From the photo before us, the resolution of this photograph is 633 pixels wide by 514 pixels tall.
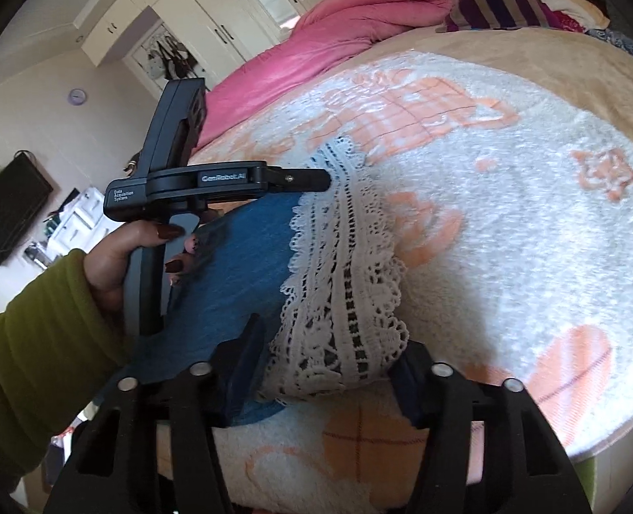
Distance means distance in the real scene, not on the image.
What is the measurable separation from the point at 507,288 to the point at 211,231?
26.7 cm

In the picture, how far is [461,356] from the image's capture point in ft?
0.301

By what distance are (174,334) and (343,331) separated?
173mm

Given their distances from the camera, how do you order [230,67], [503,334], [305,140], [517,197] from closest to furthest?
[503,334] → [517,197] → [305,140] → [230,67]

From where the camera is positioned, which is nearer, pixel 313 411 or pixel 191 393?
pixel 191 393

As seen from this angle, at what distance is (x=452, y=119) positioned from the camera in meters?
0.190

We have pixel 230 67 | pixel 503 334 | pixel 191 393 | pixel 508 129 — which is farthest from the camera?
pixel 230 67

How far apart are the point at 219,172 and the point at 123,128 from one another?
119.41 inches

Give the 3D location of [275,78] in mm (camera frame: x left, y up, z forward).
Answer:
(133, 577, 679)

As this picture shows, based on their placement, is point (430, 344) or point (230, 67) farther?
point (230, 67)

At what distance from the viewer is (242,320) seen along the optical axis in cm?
16.2

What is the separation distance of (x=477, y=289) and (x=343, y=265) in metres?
0.067

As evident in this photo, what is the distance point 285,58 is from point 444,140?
2.505 ft

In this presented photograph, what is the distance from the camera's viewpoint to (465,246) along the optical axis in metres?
0.118

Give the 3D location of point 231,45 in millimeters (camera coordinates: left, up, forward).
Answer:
(851, 2106, 1810)

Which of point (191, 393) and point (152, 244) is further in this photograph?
point (152, 244)

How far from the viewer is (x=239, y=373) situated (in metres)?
0.077

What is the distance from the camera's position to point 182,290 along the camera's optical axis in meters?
0.225

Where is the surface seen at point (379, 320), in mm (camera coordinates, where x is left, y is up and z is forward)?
(-24, -24, 94)

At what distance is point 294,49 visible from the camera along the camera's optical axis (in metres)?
0.658

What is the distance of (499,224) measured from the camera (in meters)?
0.113

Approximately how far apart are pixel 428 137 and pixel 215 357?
221mm

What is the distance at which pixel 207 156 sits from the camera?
2.059 feet
